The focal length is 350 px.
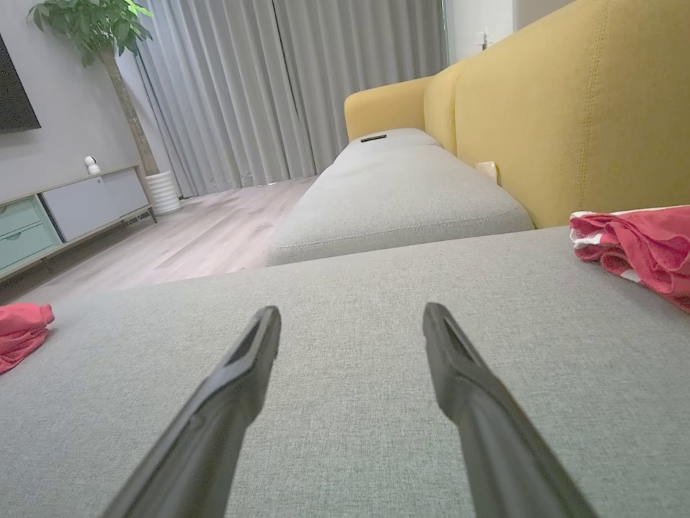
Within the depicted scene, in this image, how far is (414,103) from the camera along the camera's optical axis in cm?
275.3

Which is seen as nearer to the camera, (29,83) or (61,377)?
(61,377)

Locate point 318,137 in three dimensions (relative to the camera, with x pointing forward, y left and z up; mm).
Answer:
(3850, 278, 1274)

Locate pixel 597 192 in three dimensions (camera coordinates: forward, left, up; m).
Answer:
(0.580, -0.414, 0.109)

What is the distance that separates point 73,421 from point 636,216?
491 mm

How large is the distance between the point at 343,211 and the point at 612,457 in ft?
2.200

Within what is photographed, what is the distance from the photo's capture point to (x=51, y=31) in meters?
2.743

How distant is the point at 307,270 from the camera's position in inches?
18.38

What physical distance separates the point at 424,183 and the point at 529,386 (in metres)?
0.695

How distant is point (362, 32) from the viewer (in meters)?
3.443

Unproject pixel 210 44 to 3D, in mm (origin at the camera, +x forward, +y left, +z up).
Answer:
(3596, 1321, 2100)

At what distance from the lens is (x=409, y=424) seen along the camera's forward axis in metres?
0.211

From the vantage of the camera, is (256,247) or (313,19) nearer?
(256,247)

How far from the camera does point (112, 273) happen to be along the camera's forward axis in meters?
1.996

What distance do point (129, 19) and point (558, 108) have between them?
3.550 meters

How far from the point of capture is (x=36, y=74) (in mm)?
2578

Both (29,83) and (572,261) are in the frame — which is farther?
(29,83)

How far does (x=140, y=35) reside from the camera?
3059mm

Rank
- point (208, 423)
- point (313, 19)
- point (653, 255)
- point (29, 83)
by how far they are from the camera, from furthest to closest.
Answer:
point (313, 19)
point (29, 83)
point (653, 255)
point (208, 423)

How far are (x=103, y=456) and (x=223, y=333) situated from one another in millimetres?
137

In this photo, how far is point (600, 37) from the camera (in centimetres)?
51.8

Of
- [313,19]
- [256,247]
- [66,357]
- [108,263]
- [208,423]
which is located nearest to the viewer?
[208,423]

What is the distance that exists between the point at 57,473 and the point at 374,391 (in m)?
0.229
